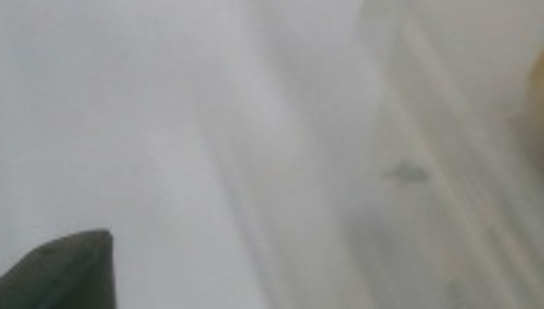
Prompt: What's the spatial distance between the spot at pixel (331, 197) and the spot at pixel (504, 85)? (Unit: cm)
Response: 7.3 centimeters

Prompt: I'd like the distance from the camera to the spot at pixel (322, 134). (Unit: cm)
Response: 25.3 centimeters

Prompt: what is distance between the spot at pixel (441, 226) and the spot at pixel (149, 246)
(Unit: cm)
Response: 10.3 centimeters

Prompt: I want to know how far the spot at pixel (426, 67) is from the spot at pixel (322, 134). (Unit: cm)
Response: 11.7 centimeters

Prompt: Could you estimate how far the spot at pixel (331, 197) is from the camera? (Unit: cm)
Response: 23.7 centimeters

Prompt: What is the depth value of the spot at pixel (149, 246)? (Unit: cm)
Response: 22.2 centimeters

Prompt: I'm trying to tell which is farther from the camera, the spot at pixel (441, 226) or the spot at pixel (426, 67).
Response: The spot at pixel (441, 226)

